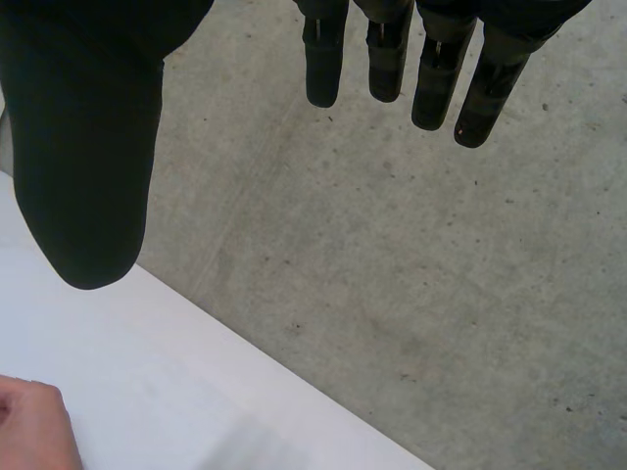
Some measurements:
Question: What's the distance from my viewpoint to the surface at x=313, y=204? I need it in inches. Don't use digits.
Answer: Twenty-seven inches

Question: Camera distance of the surface at x=98, y=412? I need it in inches. Don't use digits.
Answer: Sixteen inches

Question: Given 50 inches, is the surface at x=223, y=60 nearer the camera than that?
Answer: Yep

Question: Tell me if the surface at x=353, y=437 is nearer to the camera than 11 inches.
Answer: Nope

Question: The surface at x=98, y=412 is how far from the surface at x=223, y=60? I need it in inches. Don't use digits.
Answer: Twenty-four inches

Question: Please give distance of the surface at x=363, y=18 from the surface at x=272, y=65. I need it in inches. Don't use digits.
Answer: Seven inches

Question: Work out how far the surface at x=363, y=18 is from the camera's viewpoint. I need it in inches. Don't use digits.
Answer: Twenty-six inches

